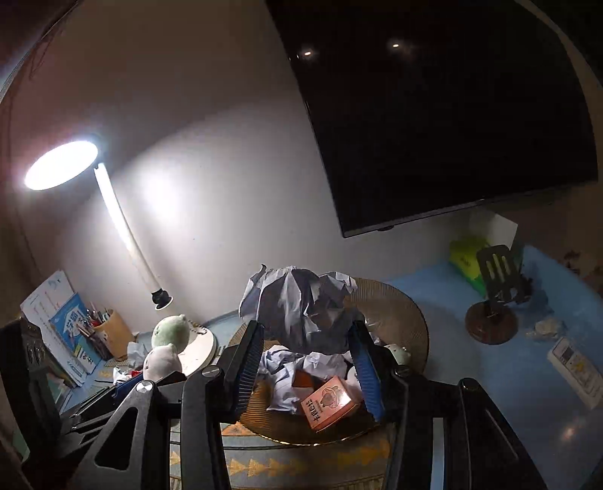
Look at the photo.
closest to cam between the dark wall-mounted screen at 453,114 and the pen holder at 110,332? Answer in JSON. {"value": "dark wall-mounted screen"}
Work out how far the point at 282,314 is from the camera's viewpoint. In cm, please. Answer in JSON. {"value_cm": 11.0}
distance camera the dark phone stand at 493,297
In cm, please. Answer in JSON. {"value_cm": 22.8}
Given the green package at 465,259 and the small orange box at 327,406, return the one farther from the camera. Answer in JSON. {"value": "green package"}
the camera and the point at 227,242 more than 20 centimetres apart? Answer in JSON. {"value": true}
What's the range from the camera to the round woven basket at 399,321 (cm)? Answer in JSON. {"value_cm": 27.9}
